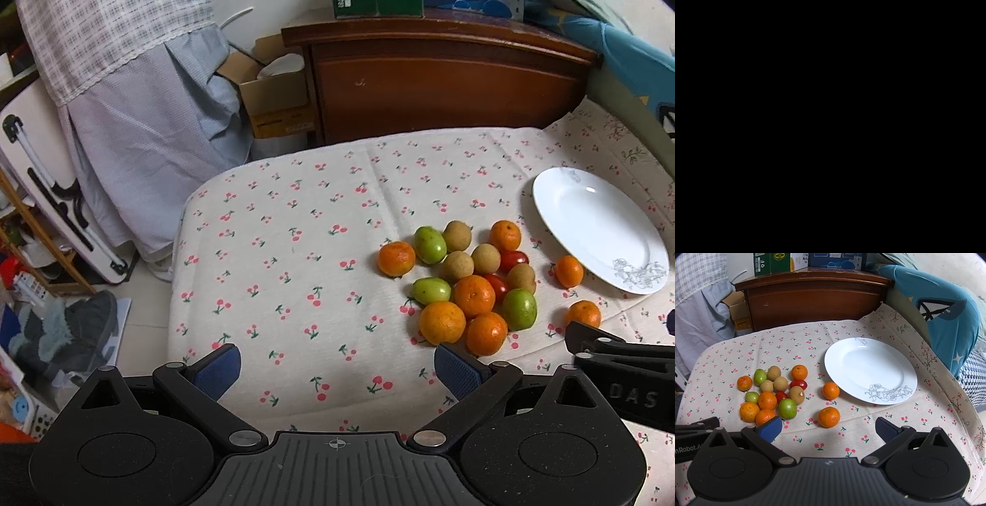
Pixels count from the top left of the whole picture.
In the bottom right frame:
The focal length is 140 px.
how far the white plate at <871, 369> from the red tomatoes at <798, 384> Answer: Approximately 15.4 cm
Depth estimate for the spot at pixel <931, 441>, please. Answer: Approximately 6.2 cm
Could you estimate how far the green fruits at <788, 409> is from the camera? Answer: Approximately 20.7 cm
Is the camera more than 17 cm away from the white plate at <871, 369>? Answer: Yep
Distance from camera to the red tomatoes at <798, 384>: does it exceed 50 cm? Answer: Nope
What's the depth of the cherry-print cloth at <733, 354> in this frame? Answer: Approximately 32.2 cm
